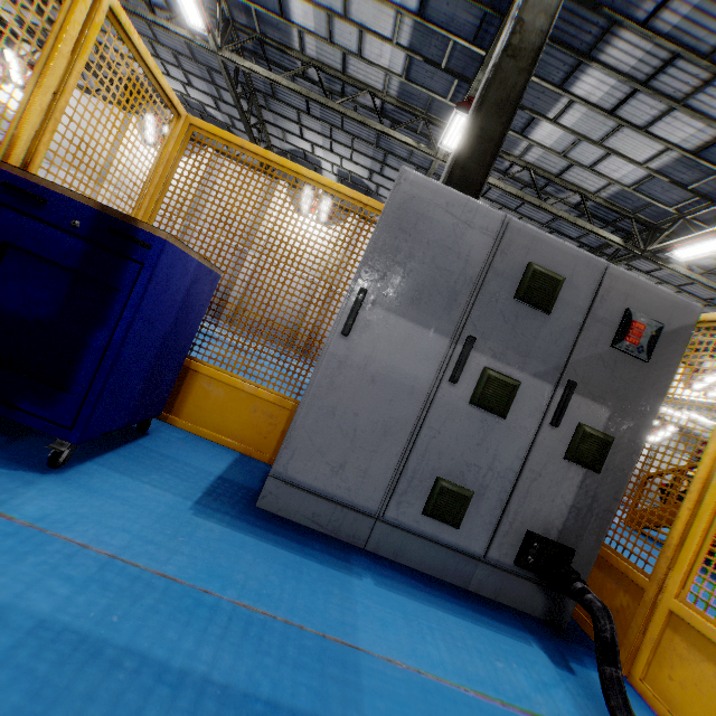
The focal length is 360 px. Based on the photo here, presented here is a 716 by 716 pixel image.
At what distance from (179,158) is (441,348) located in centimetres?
247

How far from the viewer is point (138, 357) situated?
1859mm

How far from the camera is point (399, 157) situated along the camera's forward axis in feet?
46.9

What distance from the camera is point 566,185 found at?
11.7 meters

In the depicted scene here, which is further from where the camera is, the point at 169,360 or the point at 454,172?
the point at 454,172

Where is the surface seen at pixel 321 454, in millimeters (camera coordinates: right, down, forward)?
(-213, 567, 2098)

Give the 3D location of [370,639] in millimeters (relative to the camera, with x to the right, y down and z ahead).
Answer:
(53, 1154, 1469)

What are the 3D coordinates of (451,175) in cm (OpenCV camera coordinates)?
(98, -191, 375)

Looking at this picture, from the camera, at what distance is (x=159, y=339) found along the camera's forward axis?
2.00 metres

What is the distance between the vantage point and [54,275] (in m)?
1.66

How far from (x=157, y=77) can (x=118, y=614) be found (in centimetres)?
293

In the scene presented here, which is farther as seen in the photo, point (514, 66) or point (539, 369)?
point (514, 66)

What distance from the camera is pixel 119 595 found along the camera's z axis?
1.19 m

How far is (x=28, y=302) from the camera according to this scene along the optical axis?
5.45 feet

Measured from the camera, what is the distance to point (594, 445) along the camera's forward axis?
7.11 ft

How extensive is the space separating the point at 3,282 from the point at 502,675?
9.44ft

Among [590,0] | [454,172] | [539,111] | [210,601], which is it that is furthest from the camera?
[539,111]

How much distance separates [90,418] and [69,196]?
103cm

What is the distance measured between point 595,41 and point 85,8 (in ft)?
32.4

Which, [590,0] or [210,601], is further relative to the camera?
[590,0]

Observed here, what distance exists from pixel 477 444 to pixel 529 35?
4.37m

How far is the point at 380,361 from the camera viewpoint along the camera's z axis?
6.92 feet

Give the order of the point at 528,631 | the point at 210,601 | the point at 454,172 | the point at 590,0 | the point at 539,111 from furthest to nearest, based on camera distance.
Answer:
the point at 539,111, the point at 590,0, the point at 454,172, the point at 528,631, the point at 210,601
